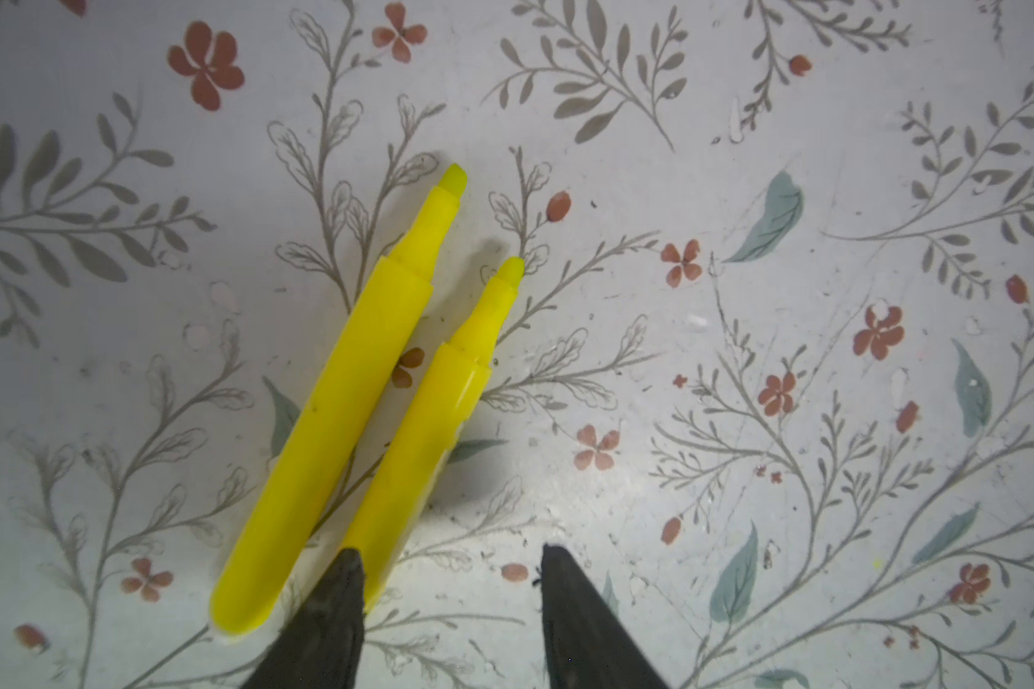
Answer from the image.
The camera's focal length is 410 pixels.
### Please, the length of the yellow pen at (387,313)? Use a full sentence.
Taking its longest dimension, the yellow pen at (387,313) measures about 11.8cm.

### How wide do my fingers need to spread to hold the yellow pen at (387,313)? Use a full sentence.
Side to side, the width of the yellow pen at (387,313) is about 1.4cm.

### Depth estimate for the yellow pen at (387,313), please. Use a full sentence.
The yellow pen at (387,313) is at a depth of 9.5cm.

